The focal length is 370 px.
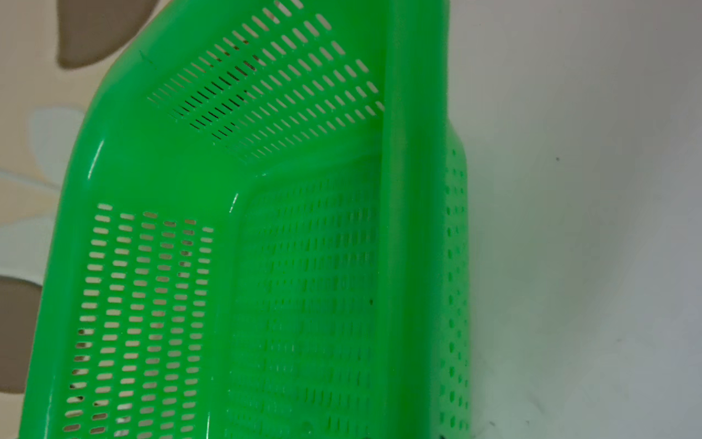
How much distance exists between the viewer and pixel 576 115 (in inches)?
6.11

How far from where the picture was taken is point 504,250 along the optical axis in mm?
164

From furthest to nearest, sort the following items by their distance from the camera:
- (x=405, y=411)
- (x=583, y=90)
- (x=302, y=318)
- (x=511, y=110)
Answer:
(x=302, y=318)
(x=511, y=110)
(x=583, y=90)
(x=405, y=411)

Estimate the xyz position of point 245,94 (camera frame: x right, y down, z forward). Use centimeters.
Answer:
(-4.8, -5.6, 19.2)

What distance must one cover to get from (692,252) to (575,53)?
94 millimetres

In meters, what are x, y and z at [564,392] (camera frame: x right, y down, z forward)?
(0.087, 0.066, 0.137)

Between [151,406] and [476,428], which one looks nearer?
[476,428]

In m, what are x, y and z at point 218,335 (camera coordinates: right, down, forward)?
(-0.080, 0.068, 0.238)

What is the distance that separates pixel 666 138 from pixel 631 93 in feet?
0.076

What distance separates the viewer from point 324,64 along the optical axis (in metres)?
0.162

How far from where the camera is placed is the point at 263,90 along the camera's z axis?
18.6cm

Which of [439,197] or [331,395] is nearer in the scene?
[439,197]

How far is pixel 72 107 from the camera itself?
11.57 inches

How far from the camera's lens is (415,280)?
0.237ft

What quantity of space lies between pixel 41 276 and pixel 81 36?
0.167 metres

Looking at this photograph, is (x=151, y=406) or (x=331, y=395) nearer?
(x=331, y=395)

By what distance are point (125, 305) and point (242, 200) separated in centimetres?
8.4

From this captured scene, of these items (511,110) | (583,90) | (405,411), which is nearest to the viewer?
(405,411)

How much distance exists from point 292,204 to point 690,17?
7.92 inches

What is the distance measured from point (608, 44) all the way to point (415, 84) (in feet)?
0.421

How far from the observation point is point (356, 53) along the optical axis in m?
0.152

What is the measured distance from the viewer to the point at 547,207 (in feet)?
0.510

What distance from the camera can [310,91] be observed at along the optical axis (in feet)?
0.584
